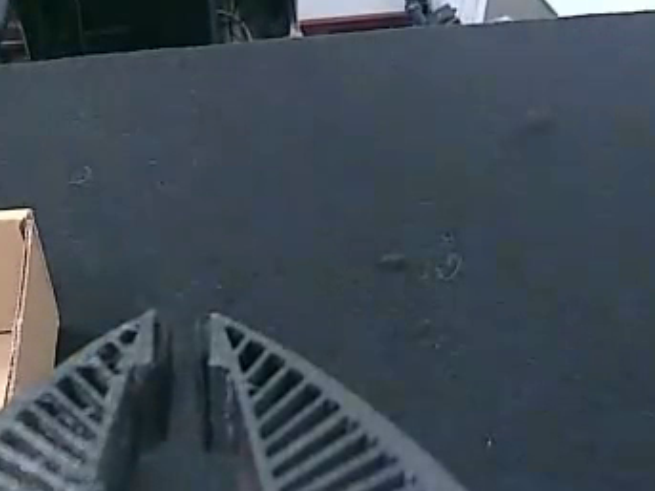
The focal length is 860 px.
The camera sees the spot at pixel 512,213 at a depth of 13.0 in.
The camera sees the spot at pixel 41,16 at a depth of 45.5 in.
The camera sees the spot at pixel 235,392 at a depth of 4.6 in.
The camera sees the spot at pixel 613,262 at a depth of 12.3 in.
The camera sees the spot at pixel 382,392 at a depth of 10.7 in.
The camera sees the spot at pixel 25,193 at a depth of 13.5 in.
